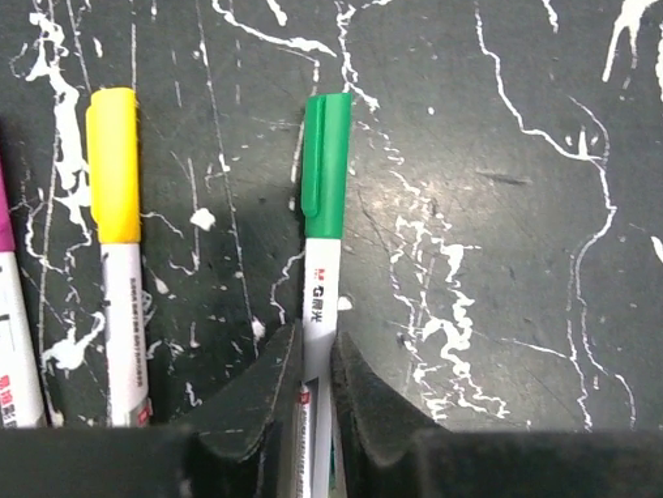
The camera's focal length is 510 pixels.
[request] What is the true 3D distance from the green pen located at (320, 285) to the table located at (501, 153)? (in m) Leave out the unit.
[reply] 0.069
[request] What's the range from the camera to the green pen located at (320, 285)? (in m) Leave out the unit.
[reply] 0.141
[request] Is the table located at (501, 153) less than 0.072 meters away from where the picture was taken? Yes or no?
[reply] No
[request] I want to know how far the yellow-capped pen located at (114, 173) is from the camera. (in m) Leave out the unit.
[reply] 0.138
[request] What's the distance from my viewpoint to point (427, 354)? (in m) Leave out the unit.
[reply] 0.157
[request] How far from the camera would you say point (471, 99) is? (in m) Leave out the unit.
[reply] 0.157
